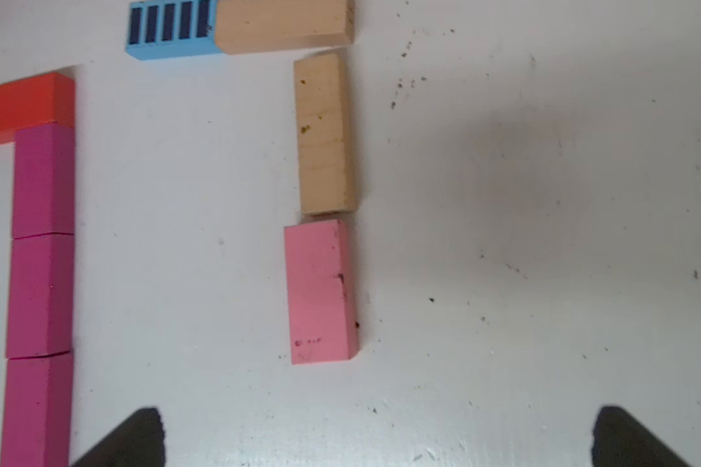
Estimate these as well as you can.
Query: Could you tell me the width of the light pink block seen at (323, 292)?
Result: 3.2 cm.
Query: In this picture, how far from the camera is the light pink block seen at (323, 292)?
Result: 20.7 cm.
